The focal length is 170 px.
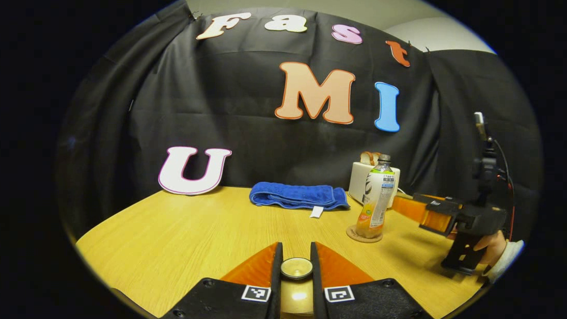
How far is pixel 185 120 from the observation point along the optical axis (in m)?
0.739

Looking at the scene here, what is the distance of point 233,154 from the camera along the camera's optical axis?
79.8 centimetres

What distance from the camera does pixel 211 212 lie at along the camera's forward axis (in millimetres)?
432

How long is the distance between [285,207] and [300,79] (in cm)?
65.4

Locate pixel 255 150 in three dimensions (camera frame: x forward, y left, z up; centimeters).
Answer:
(79.8, 13.8, 4.8)

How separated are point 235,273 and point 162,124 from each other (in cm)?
93.7

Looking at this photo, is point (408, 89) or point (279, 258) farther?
point (408, 89)

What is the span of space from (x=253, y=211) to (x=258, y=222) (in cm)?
8.3

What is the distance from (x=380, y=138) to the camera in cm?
80.3

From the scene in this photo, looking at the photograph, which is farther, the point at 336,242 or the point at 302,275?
the point at 336,242

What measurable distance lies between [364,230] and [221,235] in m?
0.329

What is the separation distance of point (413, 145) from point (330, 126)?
1.935ft

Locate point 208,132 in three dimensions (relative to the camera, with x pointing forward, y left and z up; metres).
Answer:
(0.772, 0.379, 0.161)

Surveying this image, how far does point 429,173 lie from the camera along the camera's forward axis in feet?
2.731

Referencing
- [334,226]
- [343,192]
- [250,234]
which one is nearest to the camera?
[250,234]

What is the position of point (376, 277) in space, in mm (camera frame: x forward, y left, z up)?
(173, -149, -219)

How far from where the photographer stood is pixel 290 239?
327mm

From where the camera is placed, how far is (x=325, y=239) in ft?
1.078

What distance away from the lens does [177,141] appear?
29.07 inches

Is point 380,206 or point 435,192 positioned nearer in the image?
point 380,206

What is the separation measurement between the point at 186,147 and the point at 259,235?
664mm

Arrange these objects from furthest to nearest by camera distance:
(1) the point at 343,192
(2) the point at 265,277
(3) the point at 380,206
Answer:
(1) the point at 343,192
(3) the point at 380,206
(2) the point at 265,277

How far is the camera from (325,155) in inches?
31.57
